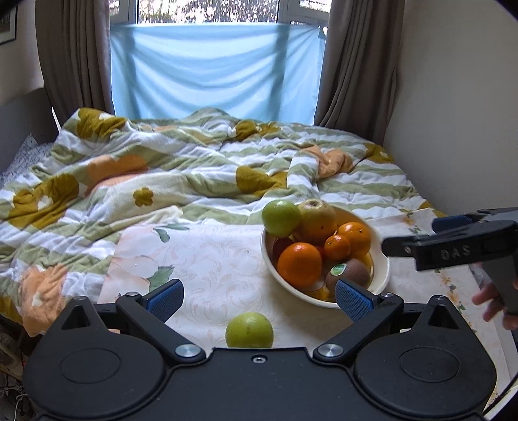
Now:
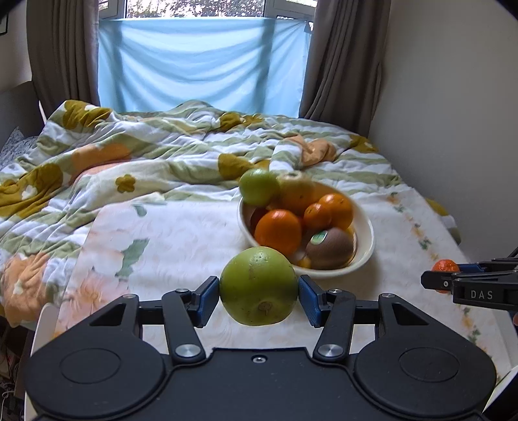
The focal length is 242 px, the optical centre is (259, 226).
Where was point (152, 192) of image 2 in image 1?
[171, 206]
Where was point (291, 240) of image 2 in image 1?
[312, 272]
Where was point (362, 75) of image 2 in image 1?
[377, 82]
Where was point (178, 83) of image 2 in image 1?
[193, 90]
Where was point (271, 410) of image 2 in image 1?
on the gripper
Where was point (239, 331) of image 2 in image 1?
hidden
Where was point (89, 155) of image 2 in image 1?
[105, 166]
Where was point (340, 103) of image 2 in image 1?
[355, 111]
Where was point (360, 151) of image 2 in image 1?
[376, 161]
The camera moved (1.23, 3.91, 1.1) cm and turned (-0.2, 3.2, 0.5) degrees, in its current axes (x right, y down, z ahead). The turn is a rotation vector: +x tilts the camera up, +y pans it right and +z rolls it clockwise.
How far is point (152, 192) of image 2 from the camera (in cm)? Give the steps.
Same point in image 1: (171, 206)
Lens distortion: too large to triangulate
Depth ≈ 65.1 cm
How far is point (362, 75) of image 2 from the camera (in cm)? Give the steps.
Same point in image 1: (377, 82)
Lens distortion: too large to triangulate
Depth ≈ 113.2 cm
